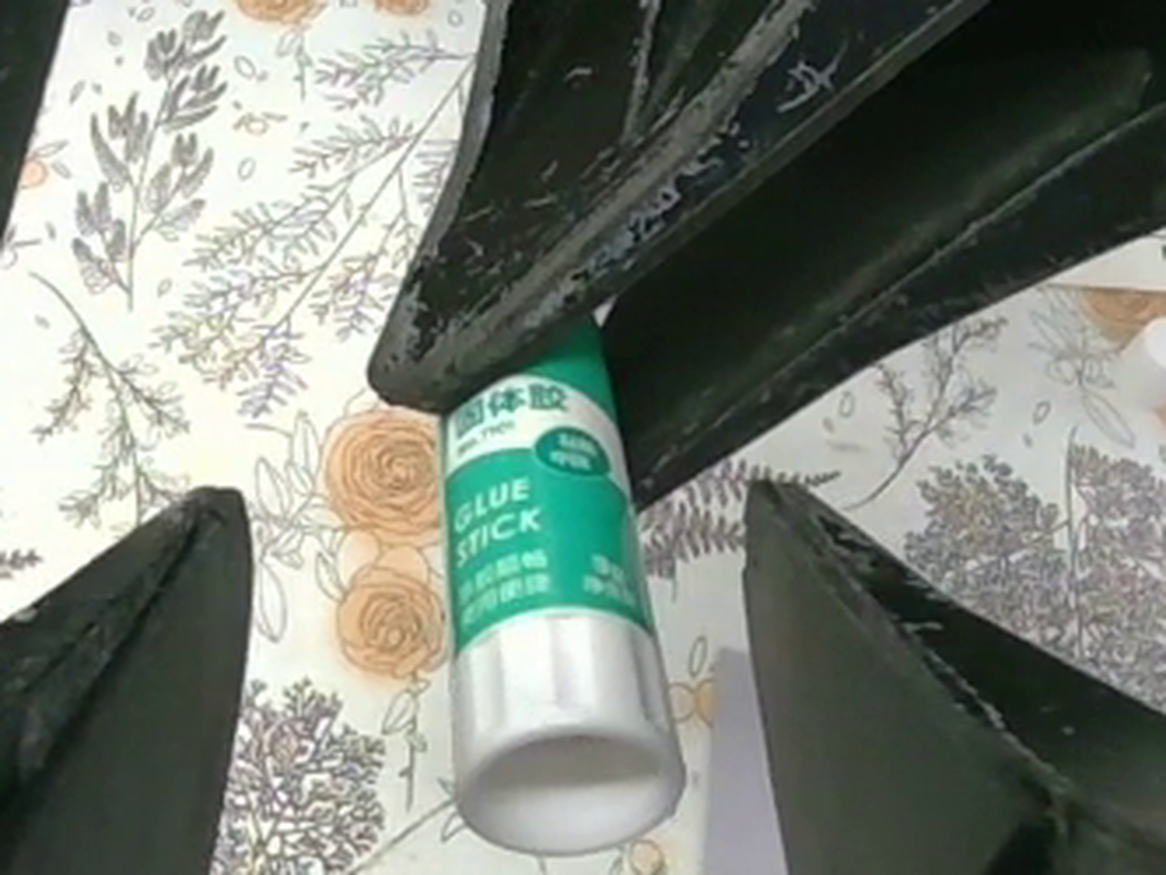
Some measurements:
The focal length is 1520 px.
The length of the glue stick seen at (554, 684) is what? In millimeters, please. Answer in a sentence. It comes to about 45 millimetres.
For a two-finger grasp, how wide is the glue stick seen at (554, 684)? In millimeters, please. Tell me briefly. 17 millimetres, roughly.
